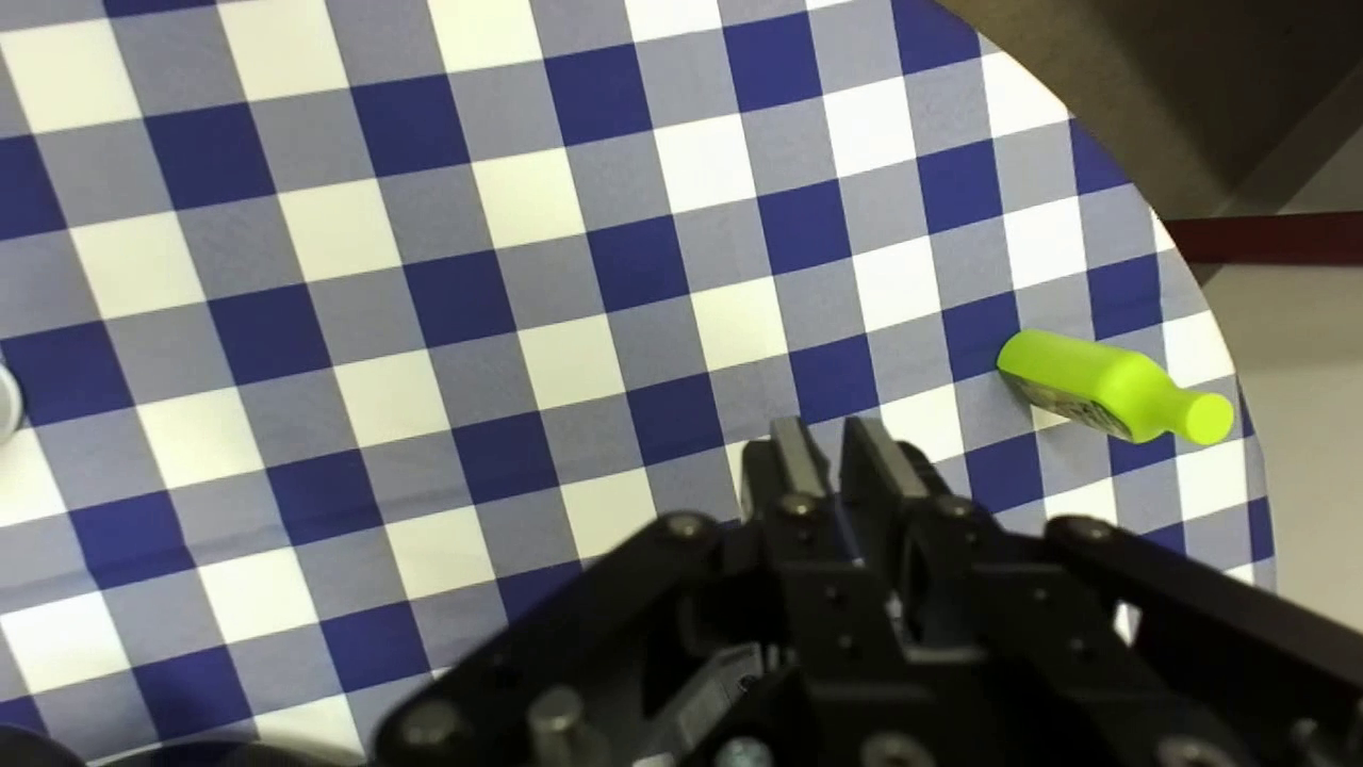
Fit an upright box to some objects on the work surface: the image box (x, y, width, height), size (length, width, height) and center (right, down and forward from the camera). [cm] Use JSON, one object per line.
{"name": "green bottle", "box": [997, 329, 237, 116], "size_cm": [4.0, 3.2, 11.8], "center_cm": [19.2, 0.0, 37.1]}

